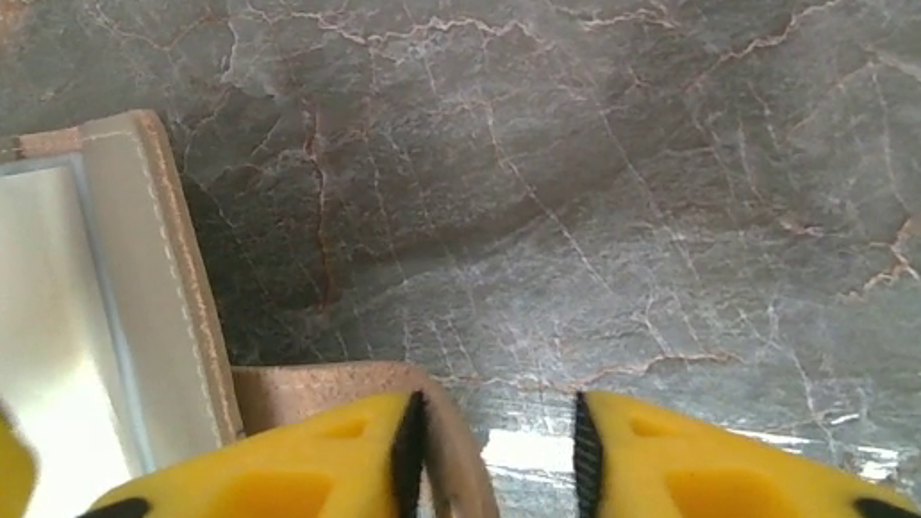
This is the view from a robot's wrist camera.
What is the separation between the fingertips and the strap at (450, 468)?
10 mm

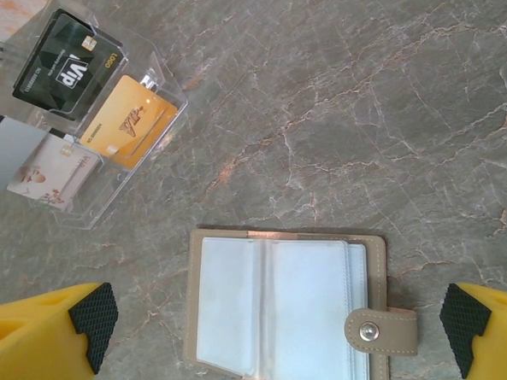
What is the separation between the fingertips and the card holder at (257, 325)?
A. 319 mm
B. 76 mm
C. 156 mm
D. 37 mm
C

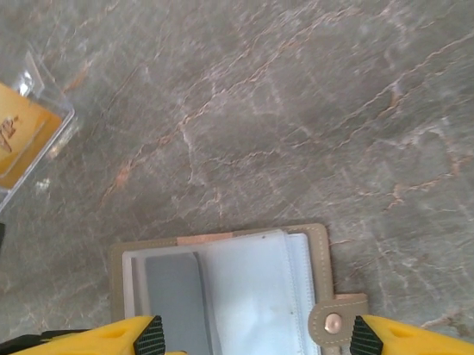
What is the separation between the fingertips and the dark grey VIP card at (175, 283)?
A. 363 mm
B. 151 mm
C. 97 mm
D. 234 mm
C

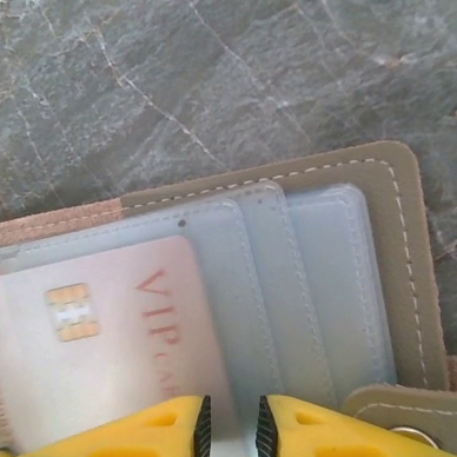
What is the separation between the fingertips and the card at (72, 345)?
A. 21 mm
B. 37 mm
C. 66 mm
B

